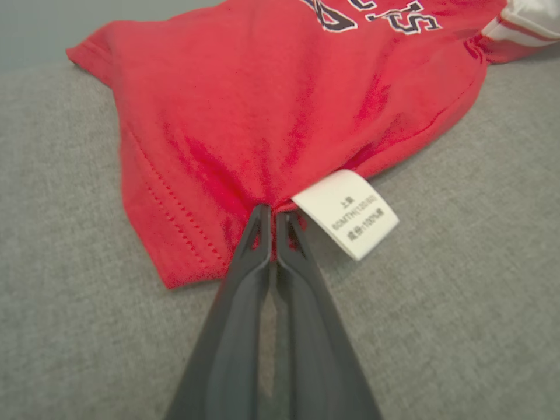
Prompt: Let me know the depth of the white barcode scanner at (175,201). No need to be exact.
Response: White barcode scanner not visible

Prompt: Say the depth of the red garment at (249,104). No need to be exact.
Response: 0.12 m

